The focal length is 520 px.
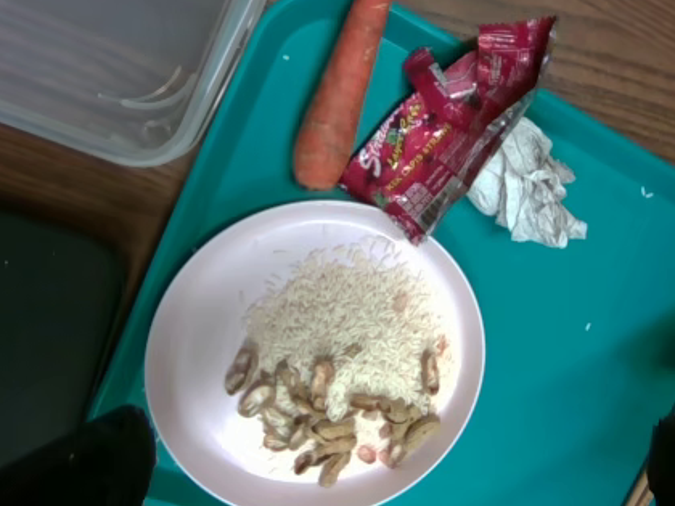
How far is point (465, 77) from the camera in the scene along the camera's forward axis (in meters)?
0.266

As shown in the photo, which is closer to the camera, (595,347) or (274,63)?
(274,63)

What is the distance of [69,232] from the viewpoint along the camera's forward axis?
283 millimetres

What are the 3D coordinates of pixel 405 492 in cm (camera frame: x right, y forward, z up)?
(4.4, 33.3, -15.5)

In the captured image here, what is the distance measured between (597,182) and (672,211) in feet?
0.208

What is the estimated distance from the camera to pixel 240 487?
30.3 centimetres

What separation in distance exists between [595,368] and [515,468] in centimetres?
8.7

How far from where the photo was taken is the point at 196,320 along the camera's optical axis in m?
0.289

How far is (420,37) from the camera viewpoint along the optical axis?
0.912 feet

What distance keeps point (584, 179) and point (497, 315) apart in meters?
0.103

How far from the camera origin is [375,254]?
0.296 m

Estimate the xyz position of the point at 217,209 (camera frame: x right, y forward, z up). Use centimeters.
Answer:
(-6.3, 28.9, 2.3)

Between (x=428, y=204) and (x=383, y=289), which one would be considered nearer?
(x=428, y=204)

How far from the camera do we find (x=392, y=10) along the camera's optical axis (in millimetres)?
269

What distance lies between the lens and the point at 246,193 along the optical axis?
0.950ft

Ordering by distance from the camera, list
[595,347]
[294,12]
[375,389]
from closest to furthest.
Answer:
[294,12], [375,389], [595,347]

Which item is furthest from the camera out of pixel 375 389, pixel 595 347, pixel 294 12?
pixel 595 347

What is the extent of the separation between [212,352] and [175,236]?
0.067 meters

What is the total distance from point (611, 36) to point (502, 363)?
0.218 meters

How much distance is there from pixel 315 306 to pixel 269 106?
0.111 metres

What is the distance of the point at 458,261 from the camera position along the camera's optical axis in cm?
31.2

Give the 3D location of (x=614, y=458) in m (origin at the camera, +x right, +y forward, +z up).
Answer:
(0.198, 0.352, -0.148)
